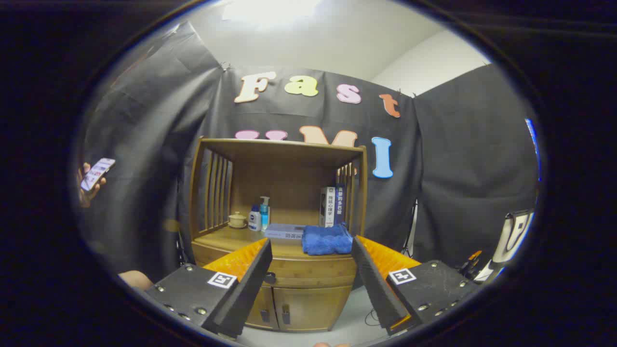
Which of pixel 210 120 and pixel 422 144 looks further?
pixel 422 144

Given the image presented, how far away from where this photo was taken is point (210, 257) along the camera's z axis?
0.36 metres

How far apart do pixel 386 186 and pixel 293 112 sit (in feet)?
2.77

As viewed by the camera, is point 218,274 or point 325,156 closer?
point 218,274

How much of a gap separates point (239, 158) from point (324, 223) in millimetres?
511

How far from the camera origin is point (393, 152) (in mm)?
1044

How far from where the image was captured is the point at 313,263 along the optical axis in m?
0.40

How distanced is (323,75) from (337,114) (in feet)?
1.59

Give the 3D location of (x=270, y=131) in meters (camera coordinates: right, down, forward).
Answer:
(-0.263, -0.336, 0.899)

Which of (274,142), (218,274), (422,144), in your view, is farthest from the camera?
(422,144)

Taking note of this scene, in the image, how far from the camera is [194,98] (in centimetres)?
65.0

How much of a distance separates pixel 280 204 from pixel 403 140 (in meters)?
1.06

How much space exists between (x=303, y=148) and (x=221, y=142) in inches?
11.31

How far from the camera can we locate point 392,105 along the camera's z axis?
43.82 inches

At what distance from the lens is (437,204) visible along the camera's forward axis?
0.89m

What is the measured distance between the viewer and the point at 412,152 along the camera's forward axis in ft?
3.42

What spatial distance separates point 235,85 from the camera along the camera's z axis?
876mm

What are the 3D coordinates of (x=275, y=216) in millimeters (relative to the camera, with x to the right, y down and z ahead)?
(-192, 211, 767)

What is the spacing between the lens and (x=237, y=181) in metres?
0.76

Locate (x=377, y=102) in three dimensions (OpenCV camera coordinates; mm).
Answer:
(530, -737, 1085)

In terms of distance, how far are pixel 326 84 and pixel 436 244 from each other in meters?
1.66

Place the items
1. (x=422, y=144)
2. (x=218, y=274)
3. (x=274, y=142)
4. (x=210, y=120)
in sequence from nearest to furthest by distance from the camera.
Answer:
(x=218, y=274), (x=274, y=142), (x=210, y=120), (x=422, y=144)
